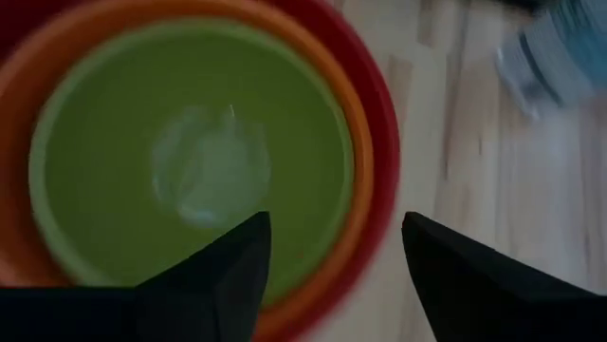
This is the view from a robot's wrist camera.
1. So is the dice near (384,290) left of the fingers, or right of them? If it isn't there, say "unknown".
unknown
